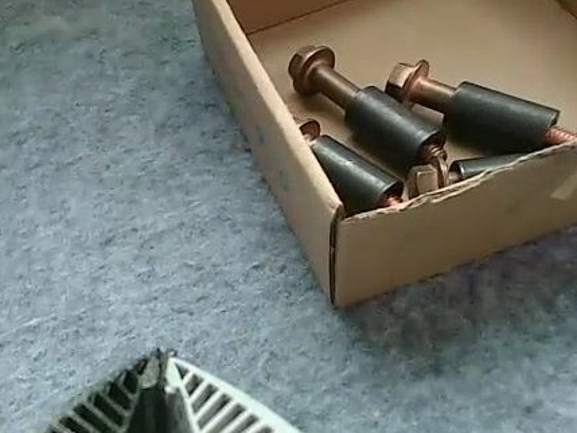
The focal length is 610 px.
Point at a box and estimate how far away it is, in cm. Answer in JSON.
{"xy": [530, 24], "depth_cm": 25.0}
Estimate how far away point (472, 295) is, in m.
0.192
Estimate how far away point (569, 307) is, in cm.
18.4
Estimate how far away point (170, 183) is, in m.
0.243
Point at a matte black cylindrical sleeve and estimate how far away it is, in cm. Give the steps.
Location: (488, 119)
Edges: (448, 107), (543, 136)
Size in pixels = √((543 − 448)² + (136 − 107)²) = 99 px
Actual size ≈ 3.3 cm
Distance = focal length × actual size / size in pixels = 610 × 3.3 / 99 = 20.3 cm
